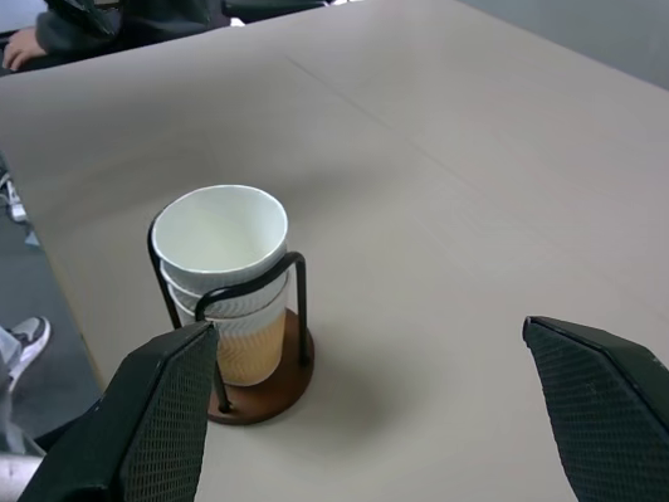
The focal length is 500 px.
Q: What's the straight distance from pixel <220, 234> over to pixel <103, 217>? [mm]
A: Around 229mm
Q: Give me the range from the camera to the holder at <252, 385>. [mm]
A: Around 330mm
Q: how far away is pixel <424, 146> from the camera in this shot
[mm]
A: Around 567mm
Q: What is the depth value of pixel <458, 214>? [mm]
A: Around 484mm
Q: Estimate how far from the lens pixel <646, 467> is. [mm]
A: Around 68mm
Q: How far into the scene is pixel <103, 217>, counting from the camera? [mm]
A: Around 466mm
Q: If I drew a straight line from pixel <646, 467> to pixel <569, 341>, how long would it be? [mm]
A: Around 25mm
